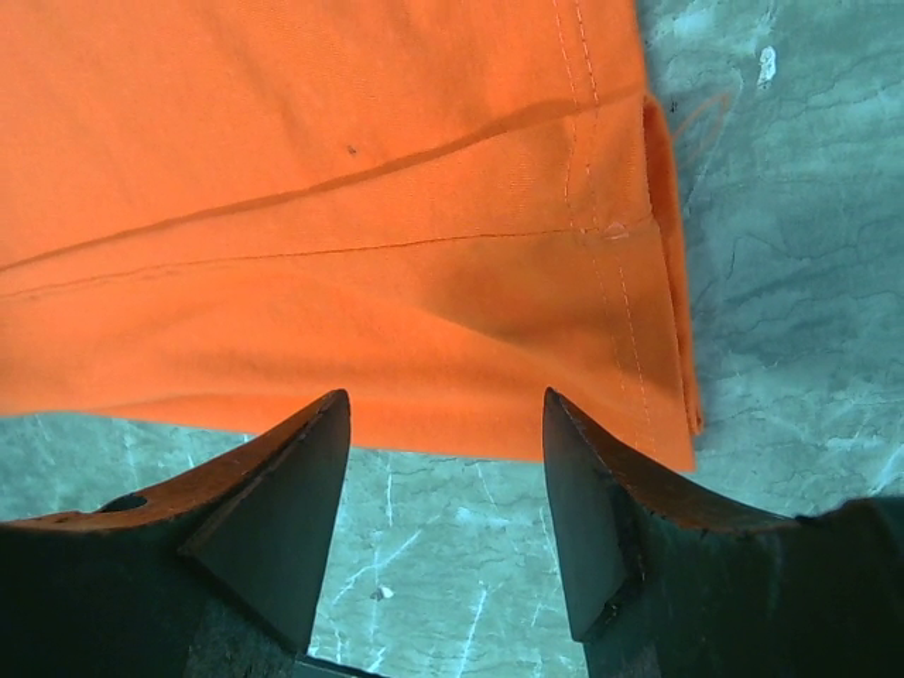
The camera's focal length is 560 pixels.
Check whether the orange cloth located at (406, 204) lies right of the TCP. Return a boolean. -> False
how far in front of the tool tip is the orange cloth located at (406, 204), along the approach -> 5 cm more.
